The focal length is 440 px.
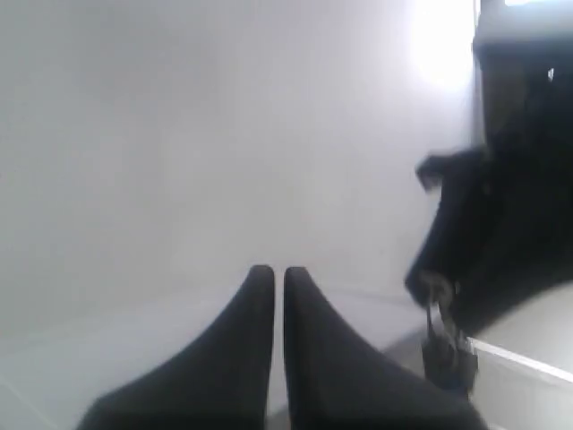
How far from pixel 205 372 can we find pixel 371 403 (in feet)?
0.08

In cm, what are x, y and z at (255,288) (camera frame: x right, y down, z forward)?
(-0.7, 2.1, 9.9)

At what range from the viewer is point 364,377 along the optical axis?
65 mm

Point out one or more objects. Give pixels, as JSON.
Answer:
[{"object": "keys", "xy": [448, 350]}]

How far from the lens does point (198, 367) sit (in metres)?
0.07

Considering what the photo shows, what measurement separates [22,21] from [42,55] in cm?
3.7

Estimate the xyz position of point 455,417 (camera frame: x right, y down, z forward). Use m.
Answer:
(0.021, 0.027, 0.055)

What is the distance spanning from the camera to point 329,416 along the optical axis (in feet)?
0.17

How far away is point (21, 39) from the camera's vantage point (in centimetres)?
47.4

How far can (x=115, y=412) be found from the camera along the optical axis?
5.1 centimetres

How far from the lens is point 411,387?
6.5cm

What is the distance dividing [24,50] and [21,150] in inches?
4.23

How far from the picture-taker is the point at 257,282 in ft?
0.34

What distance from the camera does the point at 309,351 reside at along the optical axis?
0.08 meters
